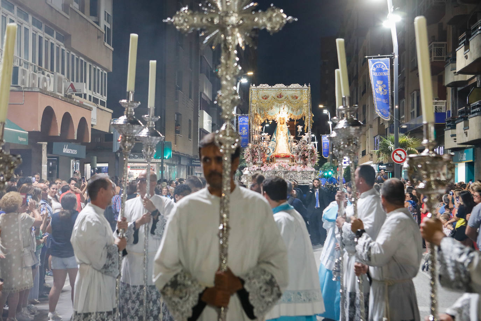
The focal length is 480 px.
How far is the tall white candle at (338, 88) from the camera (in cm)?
489.8
